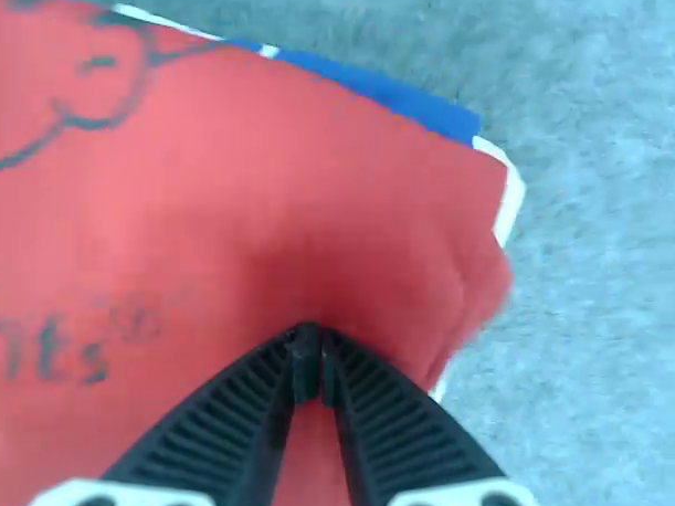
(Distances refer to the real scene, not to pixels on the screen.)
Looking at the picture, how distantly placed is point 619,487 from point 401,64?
9.09 inches

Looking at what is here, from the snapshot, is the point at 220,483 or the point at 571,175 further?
the point at 571,175

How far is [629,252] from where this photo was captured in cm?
23.3

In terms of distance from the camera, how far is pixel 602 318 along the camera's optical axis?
0.23 metres

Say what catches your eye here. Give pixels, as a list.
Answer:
- red shirt [206, 211]

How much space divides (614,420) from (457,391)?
0.284 ft

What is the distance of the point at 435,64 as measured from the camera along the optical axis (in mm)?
203

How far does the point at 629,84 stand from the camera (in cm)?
22.4

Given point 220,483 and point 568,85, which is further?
point 568,85

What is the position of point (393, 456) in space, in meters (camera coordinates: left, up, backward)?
(-0.010, -0.036, -0.087)

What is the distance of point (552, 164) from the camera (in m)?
0.22

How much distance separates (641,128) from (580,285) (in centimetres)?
7.8

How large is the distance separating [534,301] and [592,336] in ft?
0.12

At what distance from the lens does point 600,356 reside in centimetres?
23.5

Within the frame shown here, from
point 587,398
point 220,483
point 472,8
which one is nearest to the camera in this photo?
point 220,483

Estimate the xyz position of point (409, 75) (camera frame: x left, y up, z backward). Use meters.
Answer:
(-0.029, 0.071, -0.201)

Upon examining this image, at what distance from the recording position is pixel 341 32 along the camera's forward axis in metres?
0.19

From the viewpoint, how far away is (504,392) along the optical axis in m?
0.23
